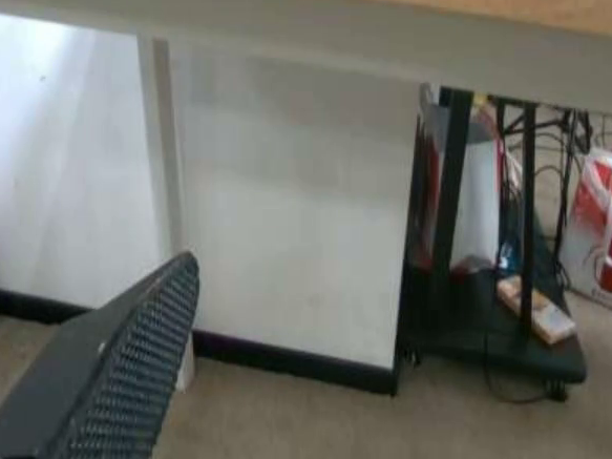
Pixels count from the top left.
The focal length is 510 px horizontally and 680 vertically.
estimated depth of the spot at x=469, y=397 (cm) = 107.8
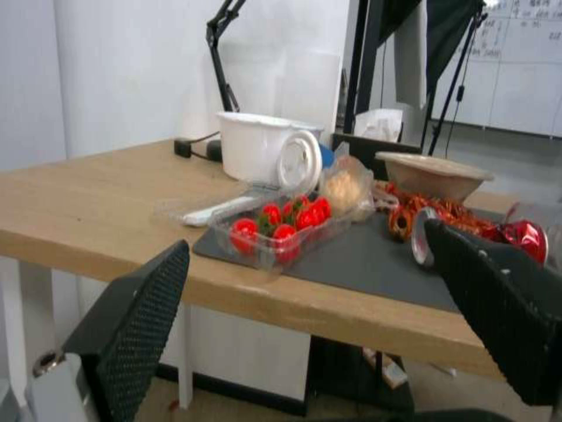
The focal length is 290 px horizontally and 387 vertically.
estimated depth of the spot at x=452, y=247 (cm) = 9.9
